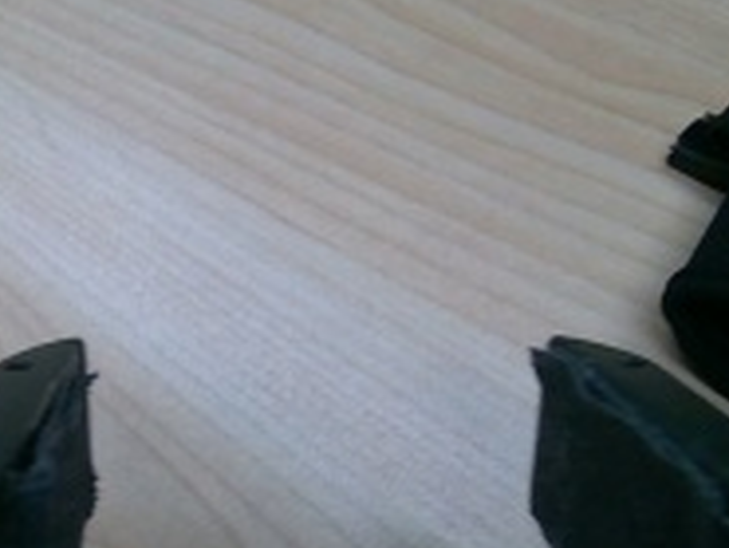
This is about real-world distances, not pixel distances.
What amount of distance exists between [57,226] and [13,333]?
2.2 centimetres

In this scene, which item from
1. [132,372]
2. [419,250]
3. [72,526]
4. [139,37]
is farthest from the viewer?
[139,37]

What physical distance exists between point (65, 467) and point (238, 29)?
4.69 inches

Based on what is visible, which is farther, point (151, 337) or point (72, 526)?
point (151, 337)

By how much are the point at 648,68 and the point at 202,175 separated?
9.4cm

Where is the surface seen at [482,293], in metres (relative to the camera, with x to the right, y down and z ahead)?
(0.019, 0.004, 0.148)

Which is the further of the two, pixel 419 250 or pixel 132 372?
pixel 419 250

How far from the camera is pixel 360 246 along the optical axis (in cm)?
15.0

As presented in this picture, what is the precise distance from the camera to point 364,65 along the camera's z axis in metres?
0.176

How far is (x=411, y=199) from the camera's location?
15.8 cm

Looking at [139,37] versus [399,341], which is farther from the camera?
[139,37]

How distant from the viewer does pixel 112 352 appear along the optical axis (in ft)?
0.429

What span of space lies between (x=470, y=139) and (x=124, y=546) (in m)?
0.098

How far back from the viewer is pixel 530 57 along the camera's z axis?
18.4cm

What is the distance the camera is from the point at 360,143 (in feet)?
0.536

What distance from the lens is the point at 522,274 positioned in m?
0.151

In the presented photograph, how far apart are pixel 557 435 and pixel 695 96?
4.47 inches

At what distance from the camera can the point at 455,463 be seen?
129mm

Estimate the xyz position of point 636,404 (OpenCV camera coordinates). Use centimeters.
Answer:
(2.4, 1.2, 8.2)

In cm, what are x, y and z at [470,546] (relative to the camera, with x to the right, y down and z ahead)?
(1.5, 3.9, 12.2)

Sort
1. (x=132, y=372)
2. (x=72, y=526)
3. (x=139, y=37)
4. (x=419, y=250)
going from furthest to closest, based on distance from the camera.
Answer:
(x=139, y=37) > (x=419, y=250) > (x=132, y=372) > (x=72, y=526)

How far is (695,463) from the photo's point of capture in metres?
0.072
